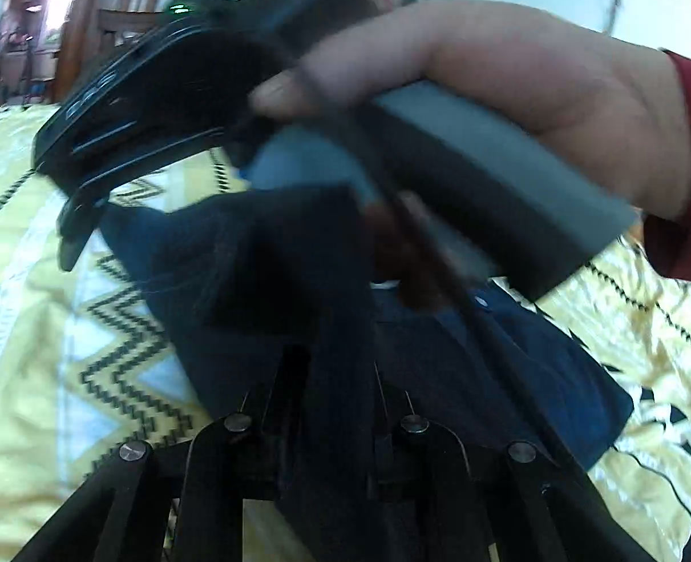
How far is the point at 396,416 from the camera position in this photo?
0.081m

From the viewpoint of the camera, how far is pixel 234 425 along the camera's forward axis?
0.072 m

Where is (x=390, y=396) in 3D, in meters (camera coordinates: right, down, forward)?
(0.012, 0.031, 0.090)

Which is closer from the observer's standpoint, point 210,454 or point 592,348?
point 210,454

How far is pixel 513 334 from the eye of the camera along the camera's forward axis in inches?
14.51

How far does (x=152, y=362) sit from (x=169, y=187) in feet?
1.094

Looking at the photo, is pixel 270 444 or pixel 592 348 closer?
pixel 270 444

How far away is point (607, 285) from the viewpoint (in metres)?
0.622

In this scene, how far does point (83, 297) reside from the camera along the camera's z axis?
223mm

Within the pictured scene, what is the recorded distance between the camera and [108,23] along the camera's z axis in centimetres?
106.2

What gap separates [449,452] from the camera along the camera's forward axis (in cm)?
6.6

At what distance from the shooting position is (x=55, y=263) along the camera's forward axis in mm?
235

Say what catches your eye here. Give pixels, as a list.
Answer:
- navy garment (253, 276)

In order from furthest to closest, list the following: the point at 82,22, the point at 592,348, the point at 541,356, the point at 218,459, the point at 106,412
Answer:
the point at 82,22
the point at 592,348
the point at 541,356
the point at 106,412
the point at 218,459

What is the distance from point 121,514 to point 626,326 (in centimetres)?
78.8

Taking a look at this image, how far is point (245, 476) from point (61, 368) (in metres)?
0.197

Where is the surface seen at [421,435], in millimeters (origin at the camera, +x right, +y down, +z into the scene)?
(17, 35, 72)

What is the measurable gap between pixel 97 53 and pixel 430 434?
1990 mm
